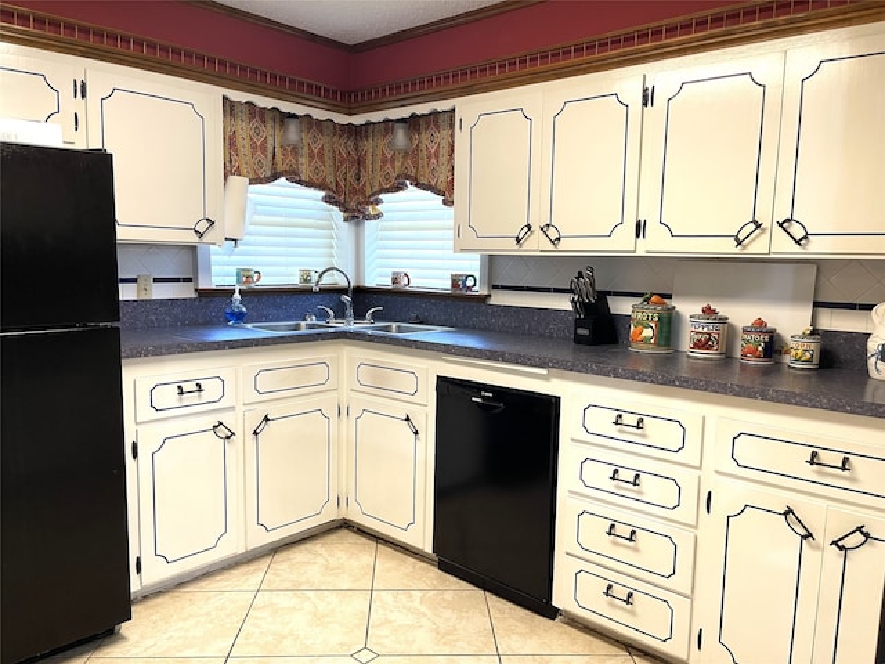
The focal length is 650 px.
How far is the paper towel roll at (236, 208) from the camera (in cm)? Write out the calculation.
Edges: (237, 175), (233, 240)
Actual size ≈ 30.6 cm
Size in pixels = sqrt((237 - 233)^2 + (240 - 175)^2) = 65 px
Depth = focal length * actual size / size in pixels = 650 * 30.6 / 65 = 306.0 cm
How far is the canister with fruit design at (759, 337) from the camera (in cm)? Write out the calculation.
Edges: (758, 317), (758, 362)
Actual size ≈ 16.2 cm
Size in pixels = 362 - 317 = 45 px
Depth = focal length * actual size / size in pixels = 650 * 16.2 / 45 = 234.0 cm
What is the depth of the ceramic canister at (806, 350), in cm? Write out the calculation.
Edges: (807, 327), (807, 369)
Actual size ≈ 14.4 cm
Size in pixels = 369 - 327 = 42 px
Depth = focal length * actual size / size in pixels = 650 * 14.4 / 42 = 222.9 cm
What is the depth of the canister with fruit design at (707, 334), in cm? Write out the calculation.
Edges: (707, 303), (707, 358)
Actual size ≈ 20.2 cm
Size in pixels = 358 - 303 = 55 px
Depth = focal length * actual size / size in pixels = 650 * 20.2 / 55 = 238.7 cm
